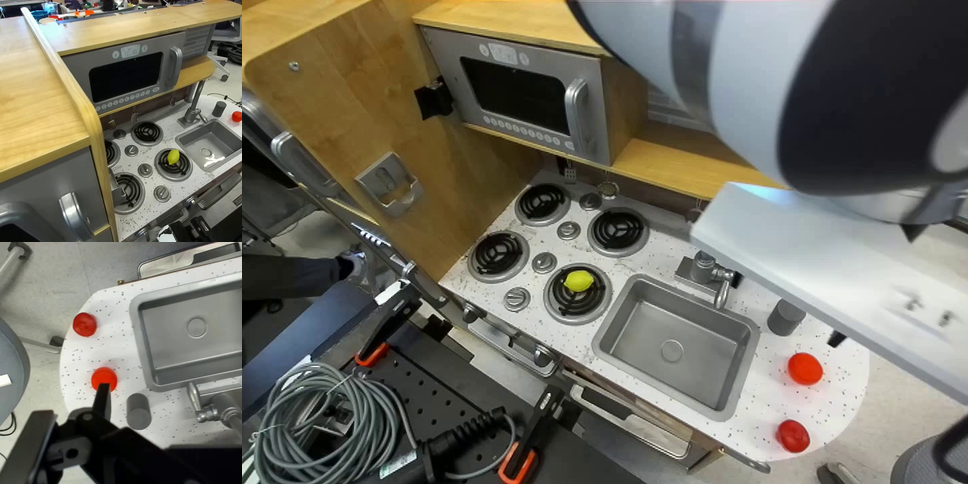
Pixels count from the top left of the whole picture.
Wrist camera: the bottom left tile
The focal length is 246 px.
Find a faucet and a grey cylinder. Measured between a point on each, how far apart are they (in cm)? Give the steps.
Faucet: pixel (225, 408), depth ≈ 41.0 cm
Grey cylinder: pixel (138, 411), depth ≈ 41.9 cm
Difference across the image ≈ 14.5 cm
Depth difference = 41.9 − 41.0 = 0.9 cm
Distance = √(difference across the image² + depth difference²) = √(14.5² + 0.9²) = 14.5 cm
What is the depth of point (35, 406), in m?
1.098
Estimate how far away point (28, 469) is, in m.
0.078
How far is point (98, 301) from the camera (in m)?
0.428
